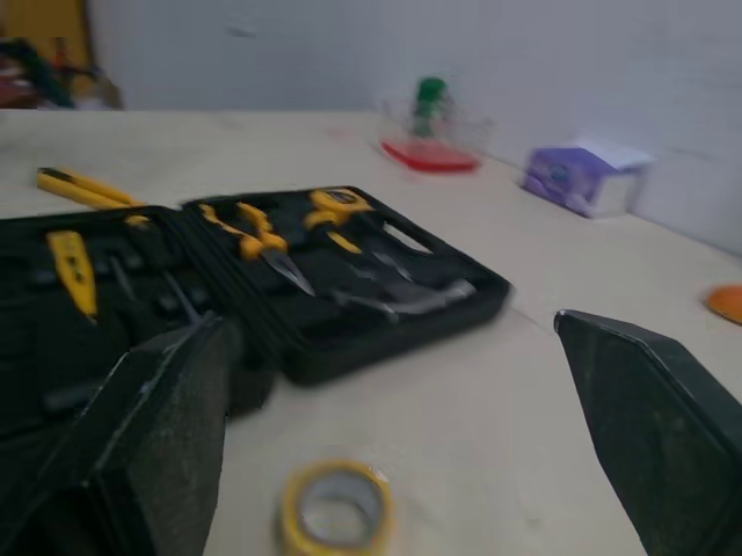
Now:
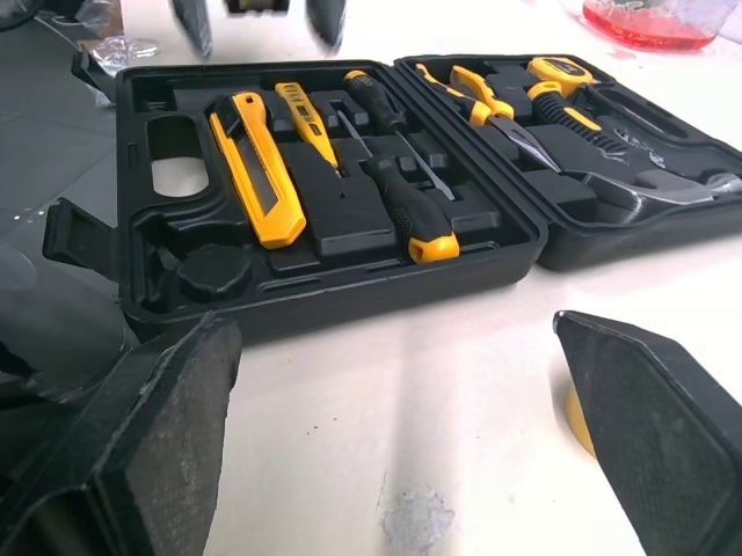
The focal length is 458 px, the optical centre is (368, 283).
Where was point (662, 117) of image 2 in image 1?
[418, 235]
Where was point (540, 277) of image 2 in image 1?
[293, 391]
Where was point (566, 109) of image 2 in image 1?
[331, 236]
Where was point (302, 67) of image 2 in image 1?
[82, 218]
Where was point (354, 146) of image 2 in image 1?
[117, 291]
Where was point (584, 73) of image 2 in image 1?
[358, 201]
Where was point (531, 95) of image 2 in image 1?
[307, 226]
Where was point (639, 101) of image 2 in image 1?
[403, 222]
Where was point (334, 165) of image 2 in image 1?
[90, 311]
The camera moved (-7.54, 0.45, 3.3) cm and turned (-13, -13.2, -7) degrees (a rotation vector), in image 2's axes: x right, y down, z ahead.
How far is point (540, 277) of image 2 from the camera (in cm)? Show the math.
Same point in image 1: (293, 391)
Lens distortion: small
Without the rotation = (293, 391) rotated by (13, 13.2, 7) degrees = (394, 281)
Shift in x = 394 - 540 = -146 px
Pixels from centre = 394 - 368 = 26 px
Depth = (focal length × move right - pixels from centre × move ahead) / shift = (458 × (-7.54) - 26 × 3.3) / (-146) = (-3453.32 - 85.8) / (-146) = -3539.12 / (-146) = 24.2 cm
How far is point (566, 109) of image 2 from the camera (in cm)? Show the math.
Same point in image 1: (331, 236)
Lens distortion: small
Without the rotation = (331, 236) rotated by (13, 13.2, 7) degrees = (451, 128)
Shift in x = 451 - 566 = -115 px
Pixels from centre = 451 - 368 = 83 px
Depth = (focal length × move right - pixels from centre × move ahead) / shift = (458 × (-7.54) - 83 × 3.3) / (-115) = (-3453.32 - 273.9) / (-115) = -3727.22 / (-115) = 32.4 cm
